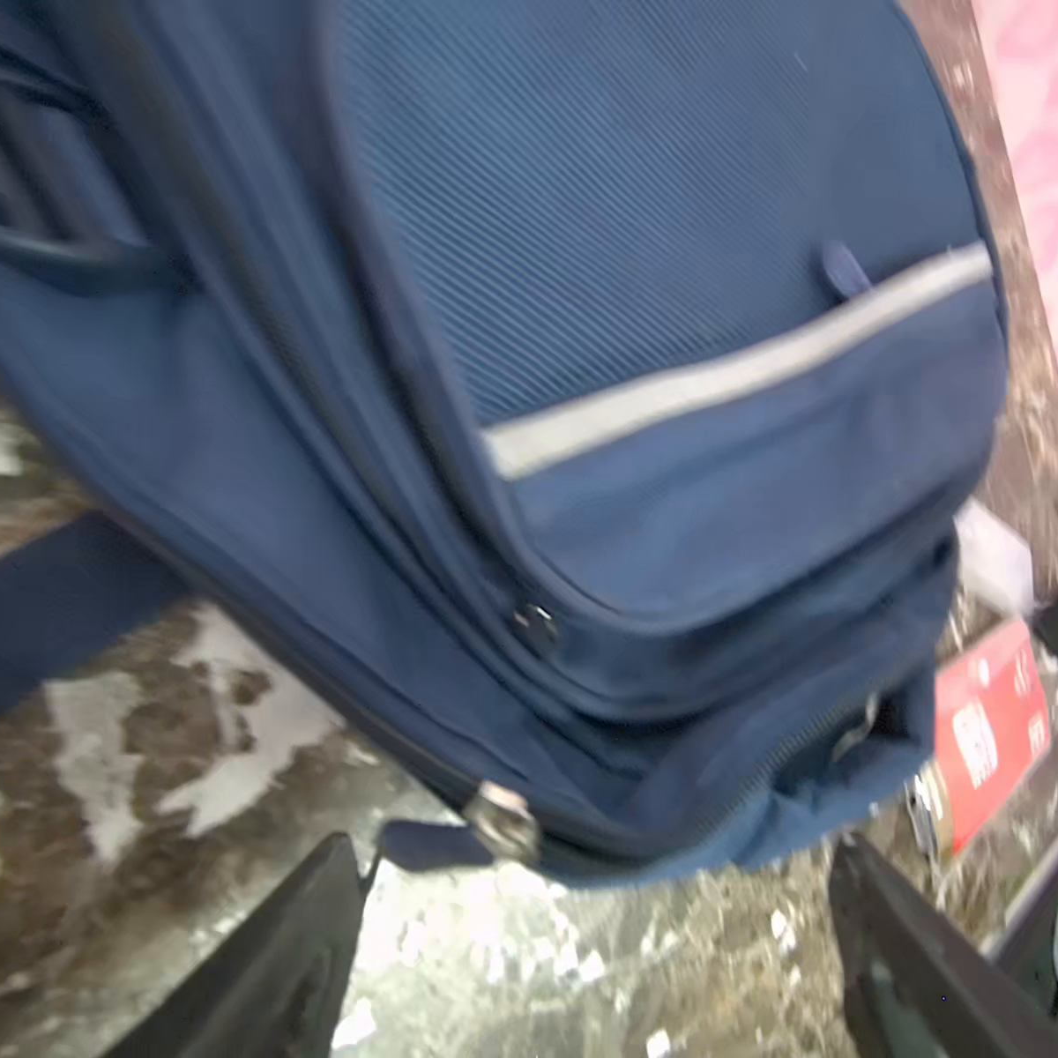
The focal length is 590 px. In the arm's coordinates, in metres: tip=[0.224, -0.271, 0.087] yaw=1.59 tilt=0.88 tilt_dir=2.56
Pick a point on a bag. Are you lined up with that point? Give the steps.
Bag: pixel (496, 317)
Spot straight below the gripper: (519, 839)
Offset right in the picture ≈ -0.011 m
Offset up in the picture ≈ 0.095 m
Picture right, in the arm's axes = (cos(yaw), sin(yaw)) = (cos(1.59), sin(1.59)) = (-0.019, 1.000)
Picture up, in the arm's axes = (-sin(yaw), cos(yaw)) = (-1.000, -0.019)
Move = offset right × picture right + offset up × picture up = -0.011 × (-0.019, 1.000) + 0.095 × (-1.000, -0.019) = (-0.095, -0.013) m
Goal = tip + move = (0.224, -0.271) + (-0.095, -0.013) = (0.129, -0.284) m
Distance to move = √((-0.095)² + (-0.013)²) = 0.096 m
Lined up (within 0.02 m)? 0.096 ≥ 0.02, so no
